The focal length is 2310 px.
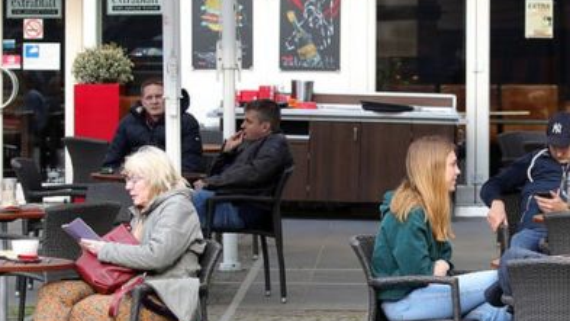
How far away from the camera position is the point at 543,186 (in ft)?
43.7

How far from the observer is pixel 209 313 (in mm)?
14344

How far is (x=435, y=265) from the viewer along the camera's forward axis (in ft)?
34.8

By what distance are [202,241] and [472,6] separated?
1152cm

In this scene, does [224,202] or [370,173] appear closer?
[224,202]

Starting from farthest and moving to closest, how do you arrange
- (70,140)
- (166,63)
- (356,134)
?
(356,134), (70,140), (166,63)

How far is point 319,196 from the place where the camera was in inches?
827

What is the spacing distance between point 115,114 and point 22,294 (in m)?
7.89

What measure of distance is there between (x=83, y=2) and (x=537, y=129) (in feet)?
14.9

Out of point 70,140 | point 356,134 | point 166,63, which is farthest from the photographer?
point 356,134

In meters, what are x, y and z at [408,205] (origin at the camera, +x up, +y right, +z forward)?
(-0.21, 0.57, 10.66)

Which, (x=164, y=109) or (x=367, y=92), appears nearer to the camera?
(x=164, y=109)

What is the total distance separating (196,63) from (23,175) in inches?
249

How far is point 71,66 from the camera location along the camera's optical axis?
22160mm

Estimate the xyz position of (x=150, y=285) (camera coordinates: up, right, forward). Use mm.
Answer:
(-543, -587, 10037)

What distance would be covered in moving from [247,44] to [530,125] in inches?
110

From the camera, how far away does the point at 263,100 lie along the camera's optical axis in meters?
15.9

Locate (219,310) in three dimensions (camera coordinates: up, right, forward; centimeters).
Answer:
(-95, -41, 1459)

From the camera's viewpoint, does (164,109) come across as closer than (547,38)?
Yes

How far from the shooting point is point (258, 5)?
71.8ft

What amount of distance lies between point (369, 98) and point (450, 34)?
3.43ft

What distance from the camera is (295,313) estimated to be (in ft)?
47.5

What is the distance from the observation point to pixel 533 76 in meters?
21.8
